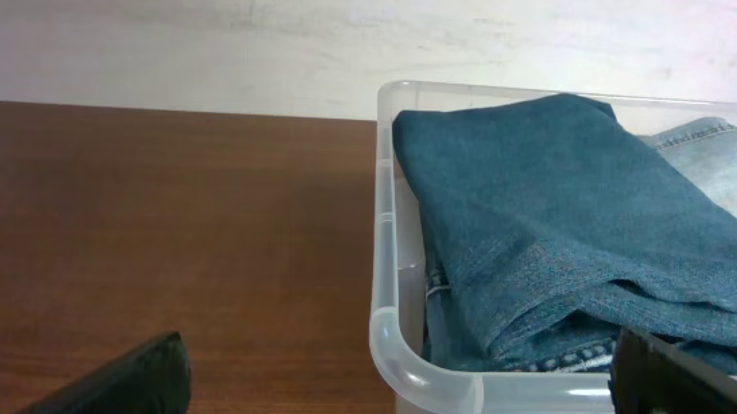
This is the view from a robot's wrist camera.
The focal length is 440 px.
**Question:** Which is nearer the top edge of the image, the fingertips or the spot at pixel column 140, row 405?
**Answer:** The fingertips.

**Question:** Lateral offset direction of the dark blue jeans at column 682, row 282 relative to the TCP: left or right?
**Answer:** Right.

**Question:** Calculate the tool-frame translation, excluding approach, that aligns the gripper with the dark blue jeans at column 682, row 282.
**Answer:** 11.9 cm to the right and 4.0 cm down.

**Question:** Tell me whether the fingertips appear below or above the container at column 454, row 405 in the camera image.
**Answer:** Above.

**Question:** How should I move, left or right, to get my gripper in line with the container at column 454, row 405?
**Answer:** Right.

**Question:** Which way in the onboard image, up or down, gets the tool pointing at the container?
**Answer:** Down.

